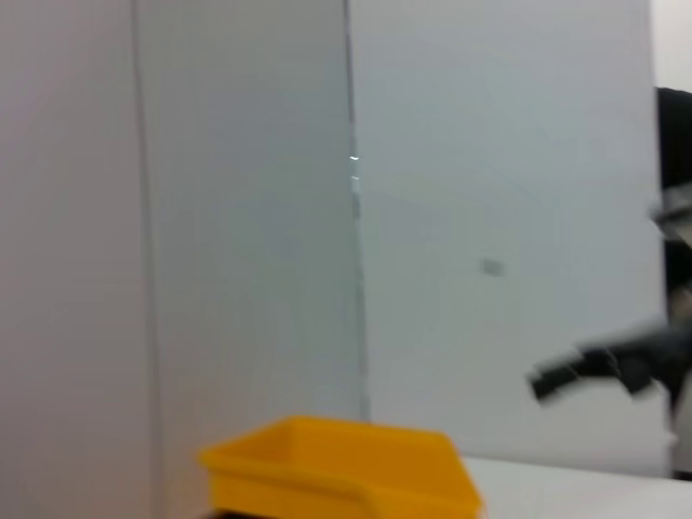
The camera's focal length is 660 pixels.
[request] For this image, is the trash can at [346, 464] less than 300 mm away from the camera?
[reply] No.
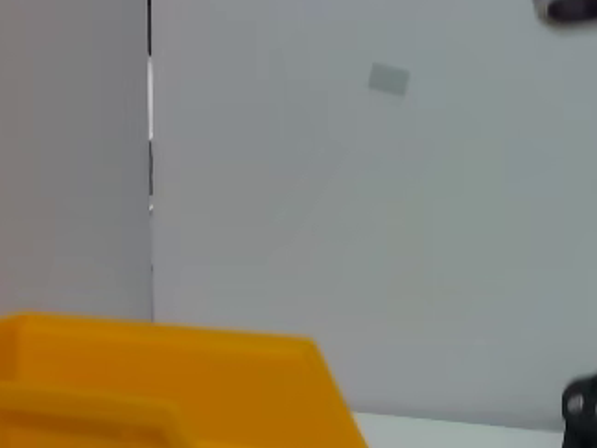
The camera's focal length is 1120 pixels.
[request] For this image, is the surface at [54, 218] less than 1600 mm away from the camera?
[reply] Yes.
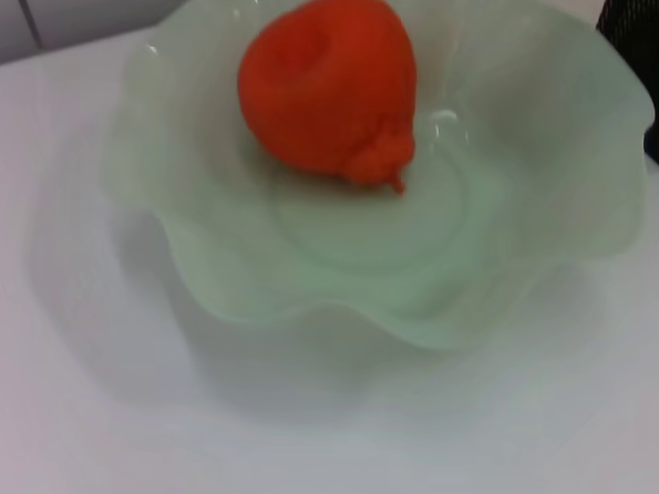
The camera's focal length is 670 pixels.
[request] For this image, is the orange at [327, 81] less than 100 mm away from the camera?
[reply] No.
